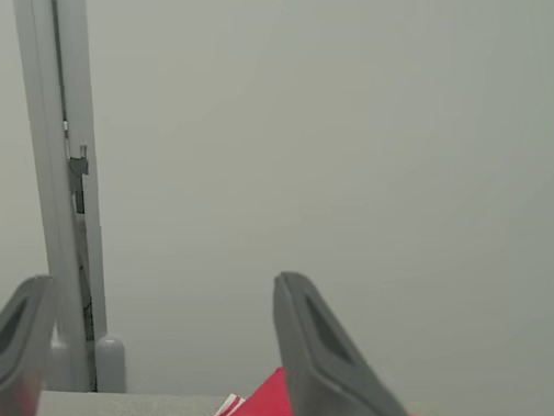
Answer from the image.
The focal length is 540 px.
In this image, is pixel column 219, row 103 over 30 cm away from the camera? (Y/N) Y
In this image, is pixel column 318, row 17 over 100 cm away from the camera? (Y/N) N
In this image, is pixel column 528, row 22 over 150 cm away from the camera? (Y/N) N
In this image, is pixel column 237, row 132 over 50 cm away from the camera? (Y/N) Y
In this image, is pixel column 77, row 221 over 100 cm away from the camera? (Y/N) N
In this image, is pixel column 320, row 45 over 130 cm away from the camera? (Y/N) N
